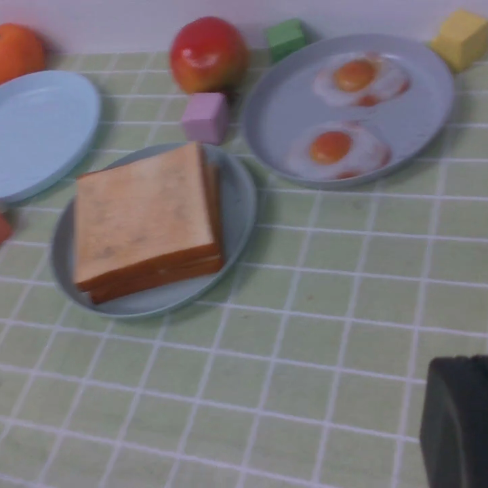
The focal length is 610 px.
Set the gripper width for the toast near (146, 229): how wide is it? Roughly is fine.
About 12 cm, judging by the image.
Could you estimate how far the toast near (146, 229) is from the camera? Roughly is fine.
Close to 50 cm.
